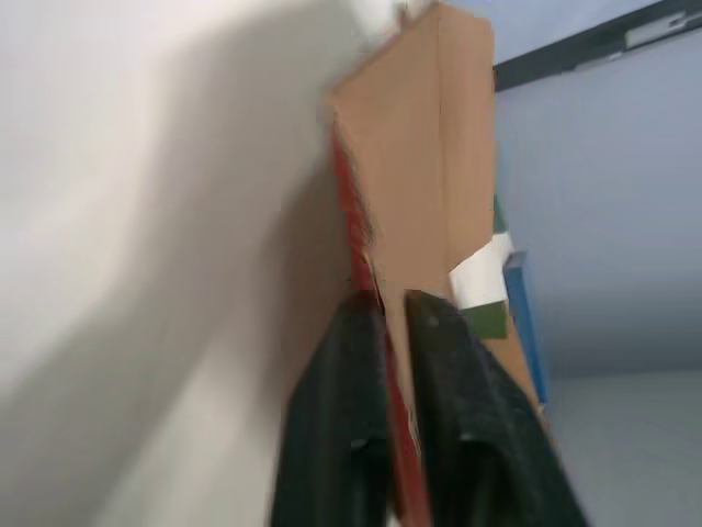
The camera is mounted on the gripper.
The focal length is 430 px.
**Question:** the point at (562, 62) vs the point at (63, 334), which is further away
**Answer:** The point at (562, 62).

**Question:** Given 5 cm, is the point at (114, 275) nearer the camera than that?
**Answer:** No.

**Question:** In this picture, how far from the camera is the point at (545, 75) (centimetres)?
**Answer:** About 74.4 cm.

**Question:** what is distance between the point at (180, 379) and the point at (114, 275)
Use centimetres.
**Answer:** About 3.0 cm.

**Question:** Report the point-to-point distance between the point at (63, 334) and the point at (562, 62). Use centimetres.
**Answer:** About 84.3 cm.

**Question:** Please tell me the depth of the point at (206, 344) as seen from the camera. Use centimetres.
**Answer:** About 11.5 cm.

